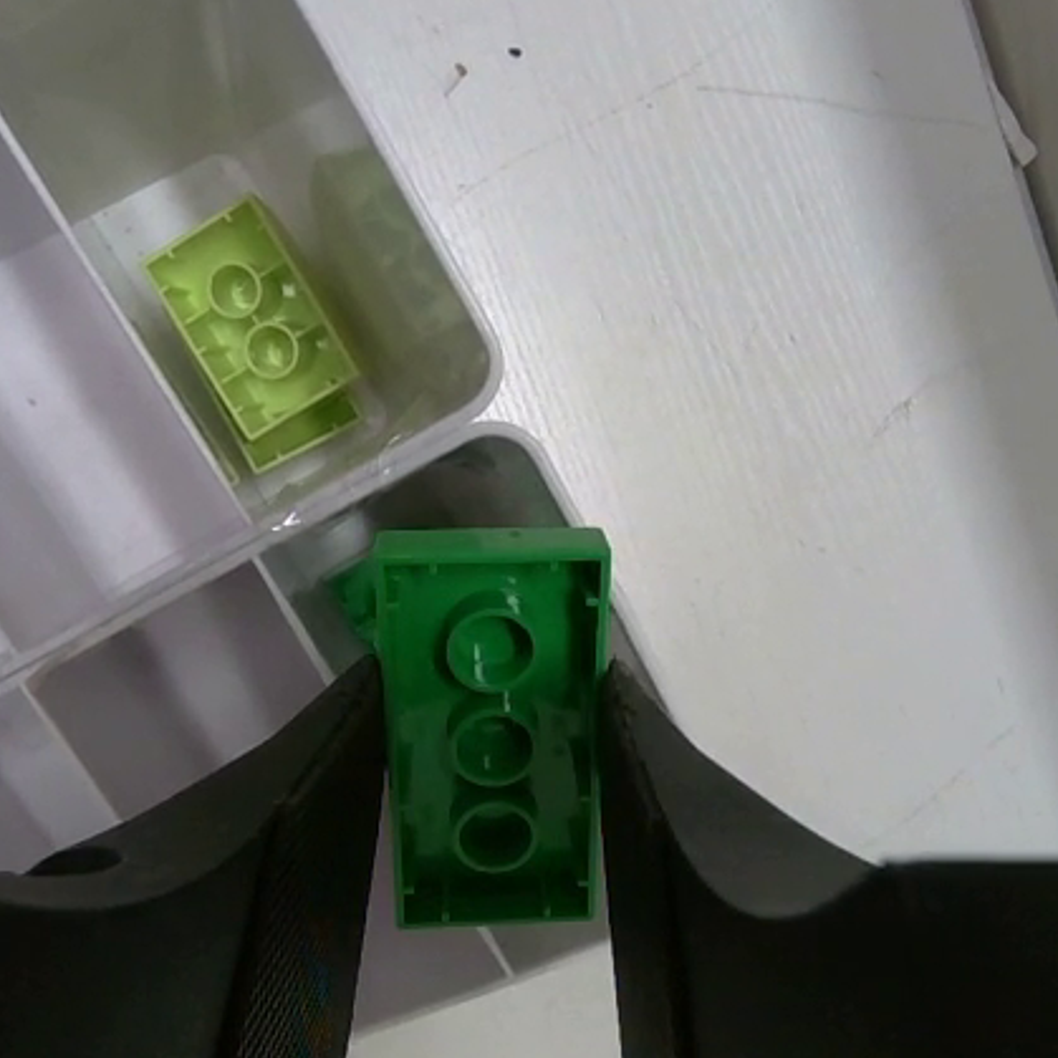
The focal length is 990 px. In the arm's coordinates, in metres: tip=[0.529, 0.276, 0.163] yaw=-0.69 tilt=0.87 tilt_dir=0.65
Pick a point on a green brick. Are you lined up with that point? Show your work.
Green brick: at (493, 614)
Spot straight below the gripper: (494, 682)
Gap right in the image: about -0.005 m
Gap up in the image: about 0.012 m
Image right, in the arm's axes = (cos(yaw), sin(yaw)) = (cos(-0.69), sin(-0.69)) = (0.771, -0.637)
Image up, in the arm's axes = (-sin(yaw), cos(yaw)) = (0.637, 0.771)
Move = gap right * image right + gap up * image up = -0.005 * (0.771, -0.637) + 0.012 * (0.637, 0.771) = (0.004, 0.012) m
Goal = tip + move = (0.529, 0.276) + (0.004, 0.012) = (0.533, 0.288) m
Length of the move = sqrt(0.004^2 + 0.012^2) = 0.013 m
Lined up (within 0.02 m)? 0.013 < 0.02, so yes
